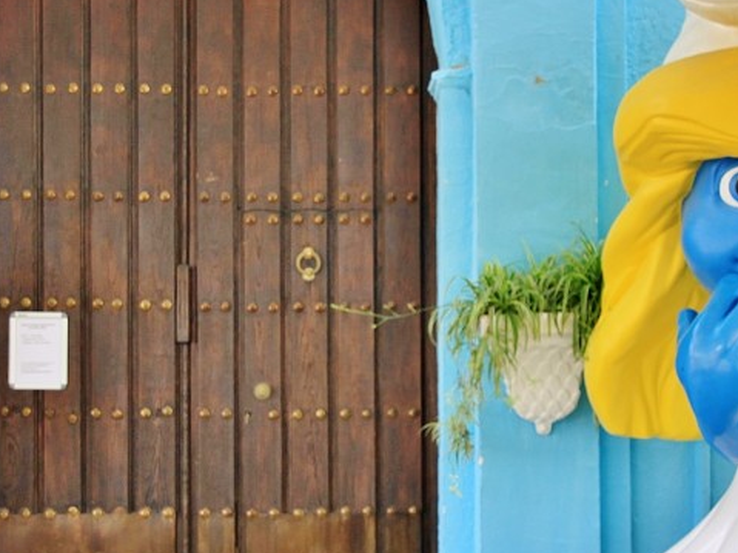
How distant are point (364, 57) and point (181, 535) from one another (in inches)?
63.8

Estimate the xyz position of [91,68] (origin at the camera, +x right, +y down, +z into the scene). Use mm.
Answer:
(-872, -657, 3998)

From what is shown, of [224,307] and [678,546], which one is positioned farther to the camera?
[224,307]

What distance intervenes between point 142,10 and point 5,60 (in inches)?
18.0

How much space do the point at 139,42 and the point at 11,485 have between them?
57.2 inches

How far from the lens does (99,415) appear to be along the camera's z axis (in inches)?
156

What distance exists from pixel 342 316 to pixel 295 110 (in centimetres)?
67

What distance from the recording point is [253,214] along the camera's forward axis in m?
3.96

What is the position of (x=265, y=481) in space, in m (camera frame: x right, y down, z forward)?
(-0.32, 0.65, 3.95)

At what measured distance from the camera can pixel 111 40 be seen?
4000mm

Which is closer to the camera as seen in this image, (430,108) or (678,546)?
(678,546)

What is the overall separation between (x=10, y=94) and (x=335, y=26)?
3.42ft

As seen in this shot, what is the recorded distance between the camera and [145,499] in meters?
3.97

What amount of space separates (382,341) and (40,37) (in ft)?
4.73

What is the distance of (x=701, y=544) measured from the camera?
284 cm

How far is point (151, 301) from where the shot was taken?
3.97 m

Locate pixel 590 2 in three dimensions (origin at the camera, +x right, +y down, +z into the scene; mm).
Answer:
(632, -781, 3495)

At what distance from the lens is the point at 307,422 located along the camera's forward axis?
3.94 m

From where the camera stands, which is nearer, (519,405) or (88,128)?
(519,405)

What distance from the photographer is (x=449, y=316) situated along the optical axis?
365 cm

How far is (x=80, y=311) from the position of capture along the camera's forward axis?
3.97 m
